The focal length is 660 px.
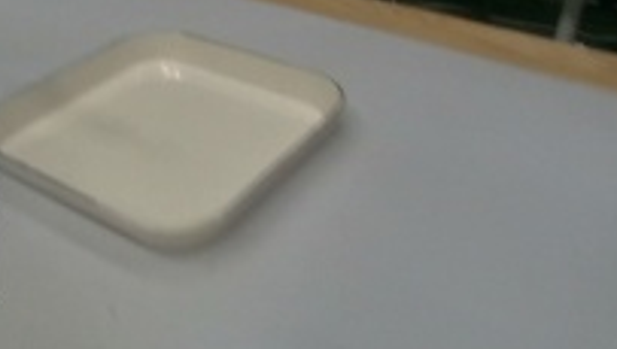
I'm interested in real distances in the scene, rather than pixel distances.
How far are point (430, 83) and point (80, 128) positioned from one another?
0.204m

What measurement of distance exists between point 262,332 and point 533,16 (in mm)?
1720

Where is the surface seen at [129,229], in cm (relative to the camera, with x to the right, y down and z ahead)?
(-7.4, 2.2, 26.8)

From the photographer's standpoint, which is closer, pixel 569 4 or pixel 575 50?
pixel 575 50

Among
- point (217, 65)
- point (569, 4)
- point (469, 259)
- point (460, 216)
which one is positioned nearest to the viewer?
point (469, 259)

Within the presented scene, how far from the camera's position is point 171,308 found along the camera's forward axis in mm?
249

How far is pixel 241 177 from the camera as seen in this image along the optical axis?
0.313 meters

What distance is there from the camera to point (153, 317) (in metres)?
0.245

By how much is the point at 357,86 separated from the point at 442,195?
0.106 meters

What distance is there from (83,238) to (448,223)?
15.8 cm

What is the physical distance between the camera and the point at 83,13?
0.468m

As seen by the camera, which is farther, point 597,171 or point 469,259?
point 597,171

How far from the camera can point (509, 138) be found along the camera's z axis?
0.354 m

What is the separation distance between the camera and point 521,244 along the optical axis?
289 mm

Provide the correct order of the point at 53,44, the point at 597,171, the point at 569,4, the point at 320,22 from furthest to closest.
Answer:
1. the point at 569,4
2. the point at 320,22
3. the point at 53,44
4. the point at 597,171

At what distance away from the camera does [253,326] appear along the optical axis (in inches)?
9.64

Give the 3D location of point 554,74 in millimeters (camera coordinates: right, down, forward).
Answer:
(163, -68, 458)

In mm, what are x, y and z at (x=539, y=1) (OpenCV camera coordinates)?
(595, -453, 1762)

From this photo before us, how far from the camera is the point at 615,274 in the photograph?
277 mm

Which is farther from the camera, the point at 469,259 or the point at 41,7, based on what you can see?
the point at 41,7

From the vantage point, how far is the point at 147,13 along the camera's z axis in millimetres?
471

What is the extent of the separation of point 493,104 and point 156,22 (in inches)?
9.26

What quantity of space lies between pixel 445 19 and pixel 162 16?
22.1 cm
